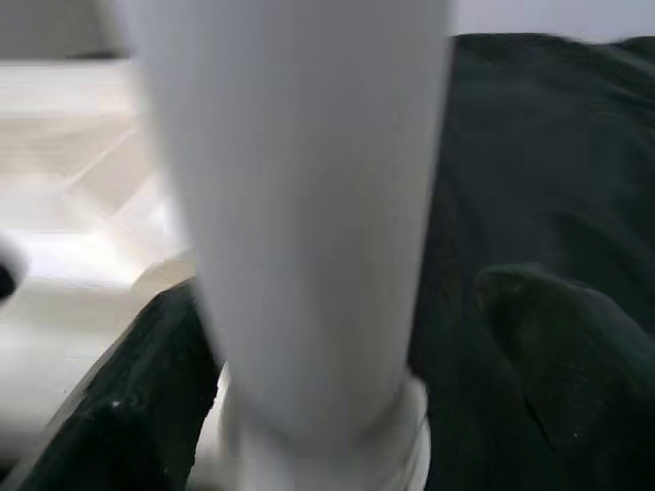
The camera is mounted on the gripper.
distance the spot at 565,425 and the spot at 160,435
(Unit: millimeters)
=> 64 mm
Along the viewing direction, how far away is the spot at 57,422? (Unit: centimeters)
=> 5.7 cm
